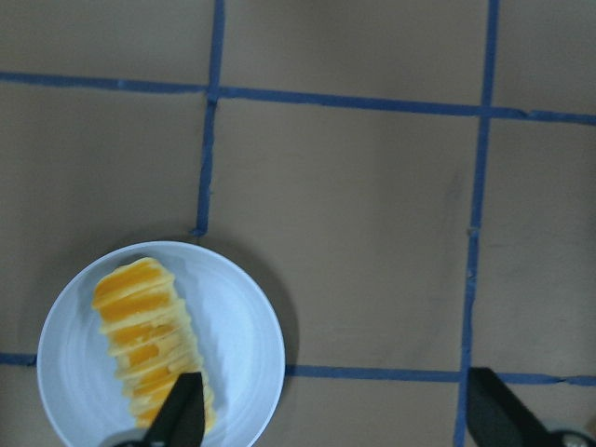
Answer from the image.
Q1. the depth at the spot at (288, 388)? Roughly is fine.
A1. 39 centimeters

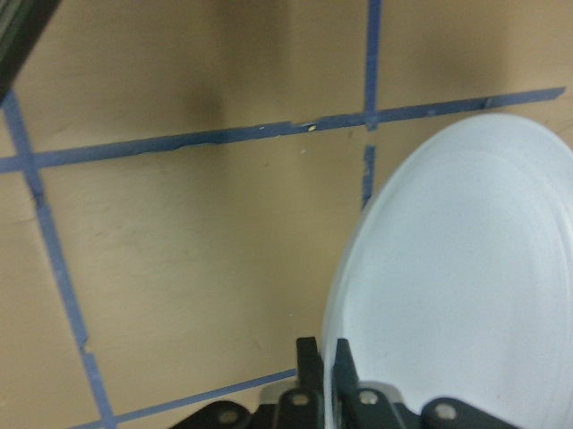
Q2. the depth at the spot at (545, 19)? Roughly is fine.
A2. 33 centimeters

